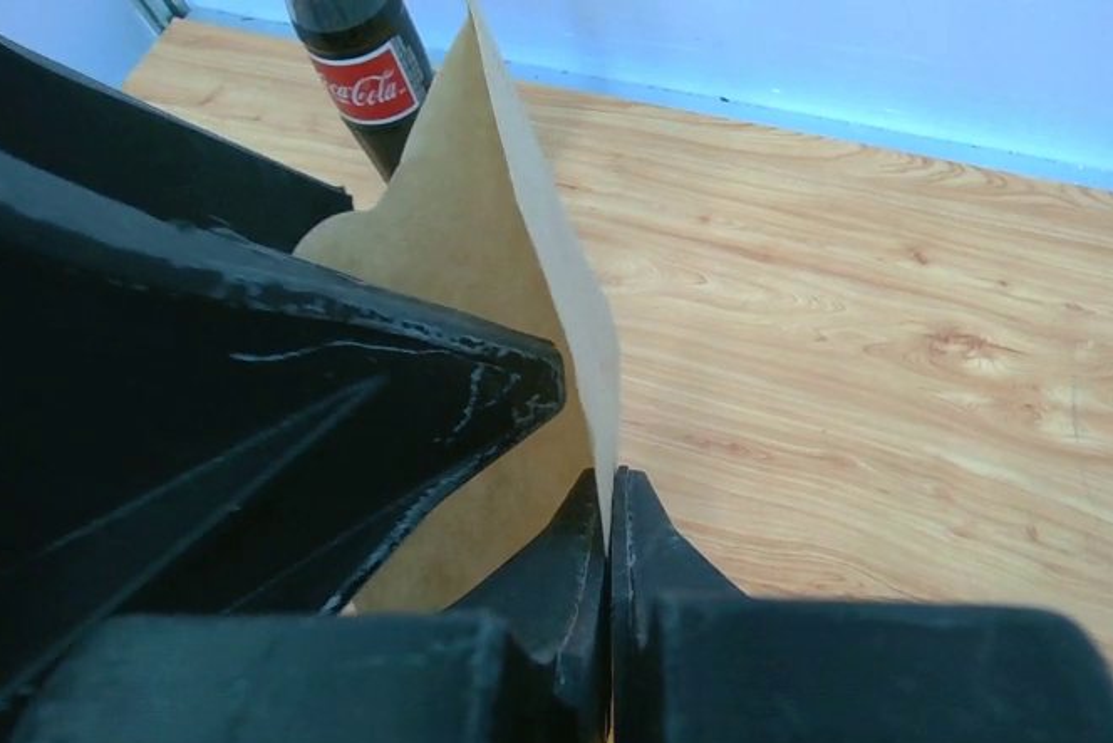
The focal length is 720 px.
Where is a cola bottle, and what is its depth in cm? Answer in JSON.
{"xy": [359, 37], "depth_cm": 37.5}
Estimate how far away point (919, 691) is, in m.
0.032
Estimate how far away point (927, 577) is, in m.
0.404
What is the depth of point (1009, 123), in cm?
51.3
